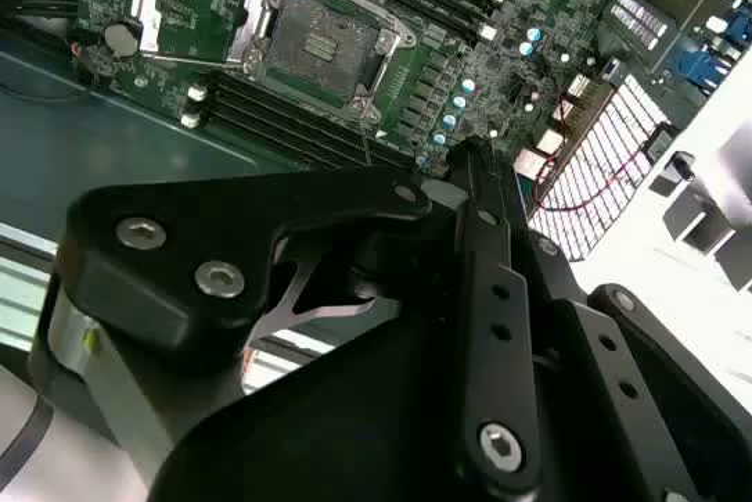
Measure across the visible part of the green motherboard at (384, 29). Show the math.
True size ≈ 31.6 cm
Edge pixels: (82, 29), (594, 29)
Apparent size = 594 - 82 = 512 px
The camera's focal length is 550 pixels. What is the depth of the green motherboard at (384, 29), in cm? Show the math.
Distance = focal length * true size / apparent size = 550 * 31.6 / 512 = 33.9 cm
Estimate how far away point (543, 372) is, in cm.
9.4
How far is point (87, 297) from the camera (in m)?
0.07
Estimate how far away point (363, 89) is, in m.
0.35
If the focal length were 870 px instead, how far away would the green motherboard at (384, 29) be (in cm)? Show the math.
Distance = focal length * true size / apparent size = 870 * 31.6 / 512 = 53.7 cm
